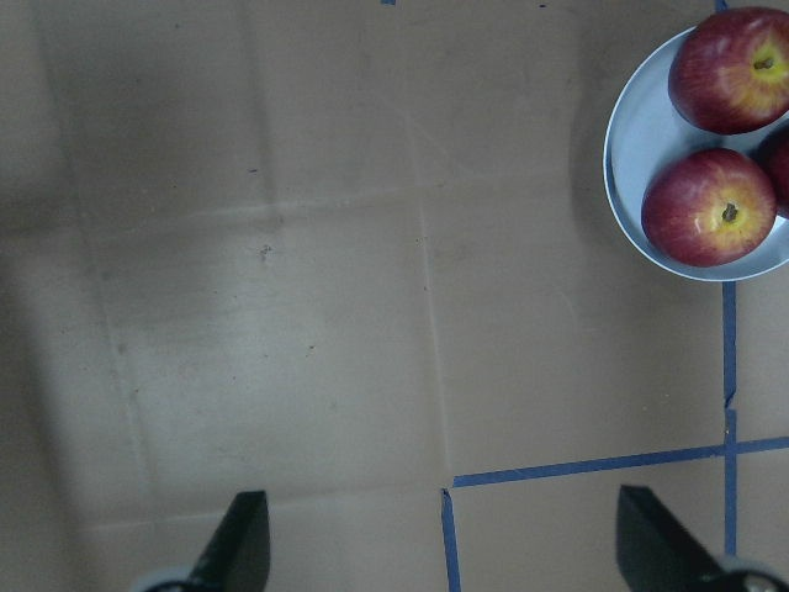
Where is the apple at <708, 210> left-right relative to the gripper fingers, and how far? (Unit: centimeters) right by 18.4
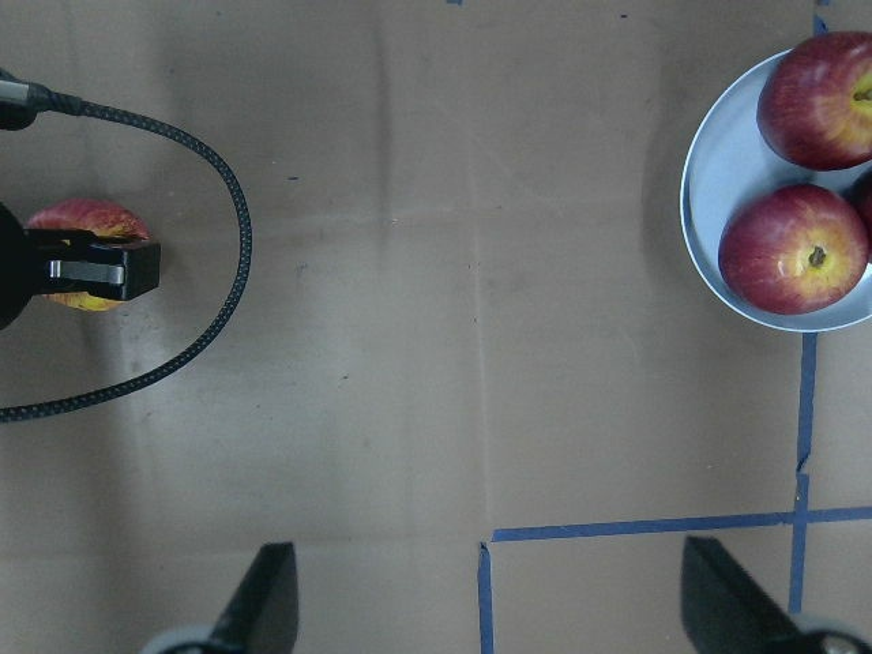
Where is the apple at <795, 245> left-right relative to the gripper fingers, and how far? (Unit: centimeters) right by 19.1
